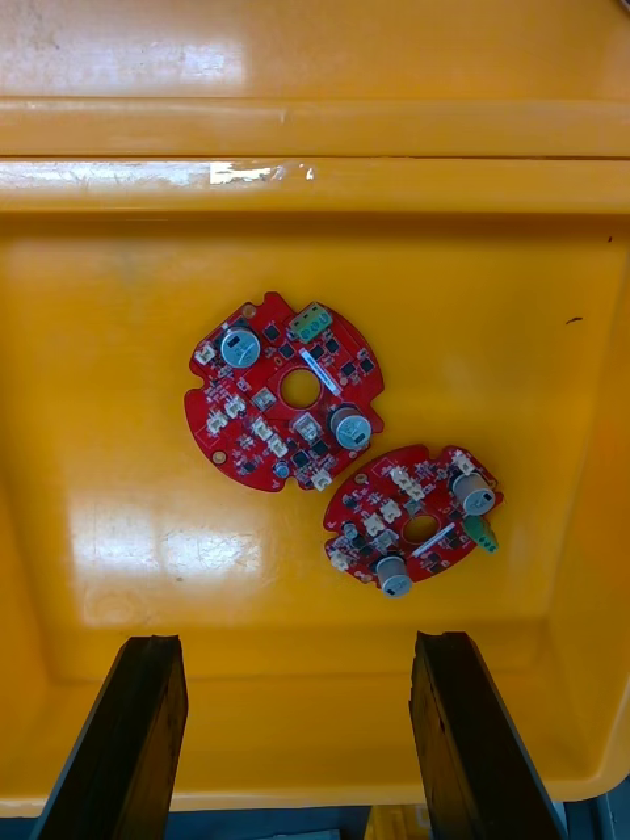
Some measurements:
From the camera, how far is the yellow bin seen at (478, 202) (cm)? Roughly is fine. 16 cm
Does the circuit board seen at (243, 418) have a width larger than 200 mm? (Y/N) N
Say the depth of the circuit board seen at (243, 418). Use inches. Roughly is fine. 9 in
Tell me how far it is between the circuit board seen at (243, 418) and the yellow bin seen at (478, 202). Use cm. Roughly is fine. 13 cm
